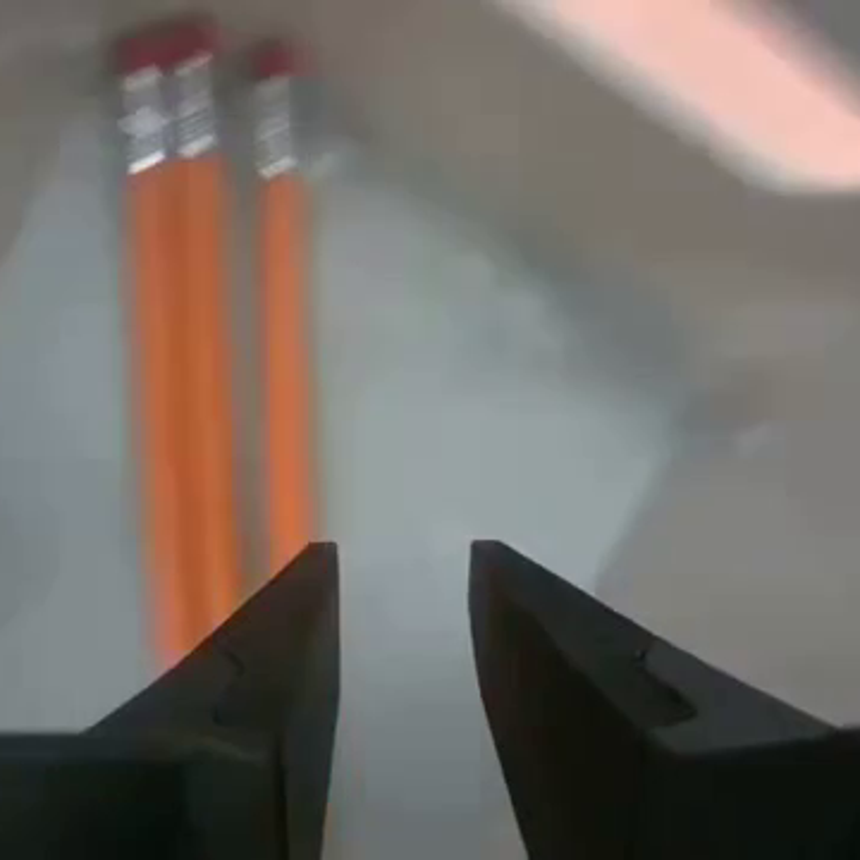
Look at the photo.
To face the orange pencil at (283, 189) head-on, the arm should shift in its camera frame up.
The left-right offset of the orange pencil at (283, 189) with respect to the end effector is 1.9 cm to the left.
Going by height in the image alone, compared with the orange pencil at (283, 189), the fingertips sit lower.
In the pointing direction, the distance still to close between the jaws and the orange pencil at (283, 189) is 4.6 cm.
